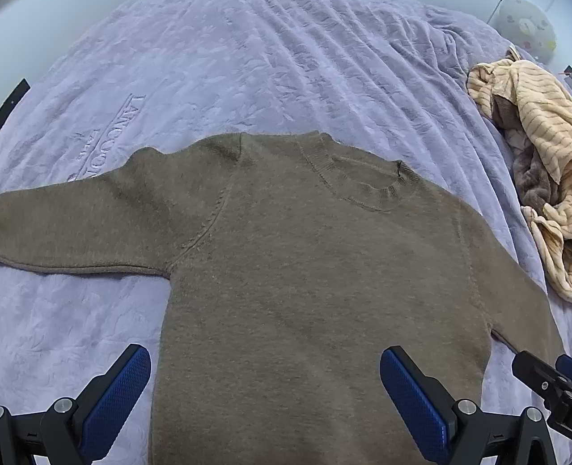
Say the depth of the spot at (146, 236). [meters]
roughly 0.270 m
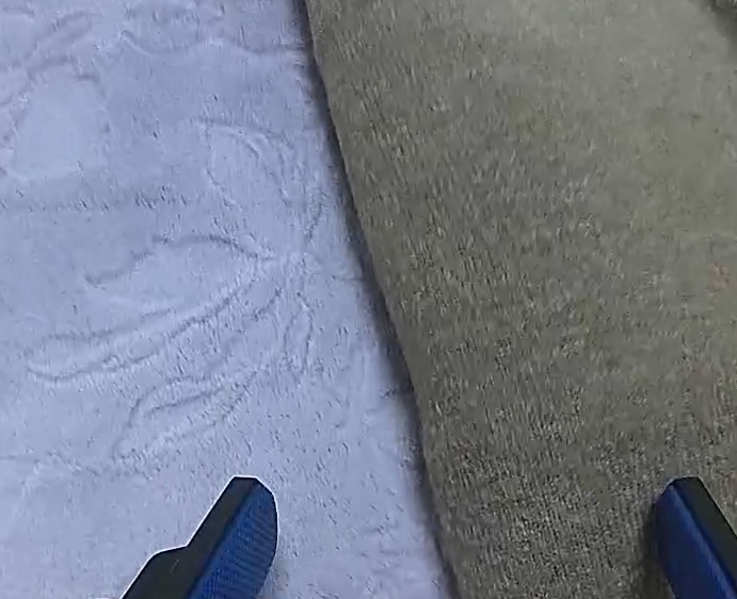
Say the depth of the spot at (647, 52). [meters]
roughly 0.176 m
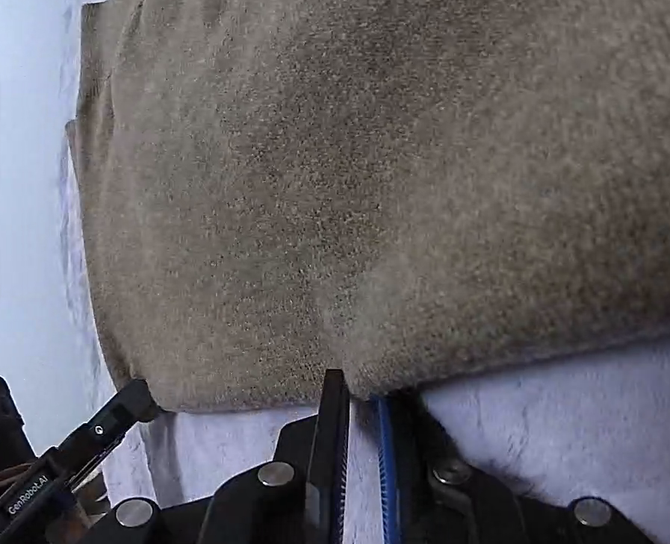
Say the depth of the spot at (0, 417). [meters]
roughly 0.237 m
